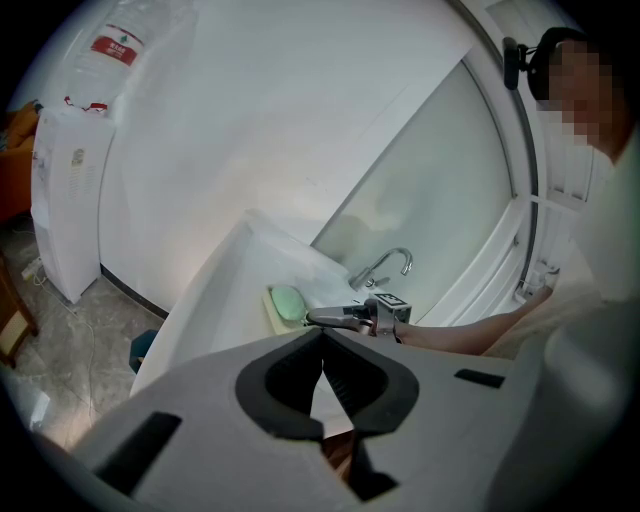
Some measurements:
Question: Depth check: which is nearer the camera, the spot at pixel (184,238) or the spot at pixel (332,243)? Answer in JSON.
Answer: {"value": "spot at pixel (184,238)"}

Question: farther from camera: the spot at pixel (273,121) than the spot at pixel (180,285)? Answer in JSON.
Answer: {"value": false}

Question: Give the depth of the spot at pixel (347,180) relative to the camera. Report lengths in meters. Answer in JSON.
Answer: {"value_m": 0.476}

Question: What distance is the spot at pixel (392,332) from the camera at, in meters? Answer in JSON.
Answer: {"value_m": 0.197}

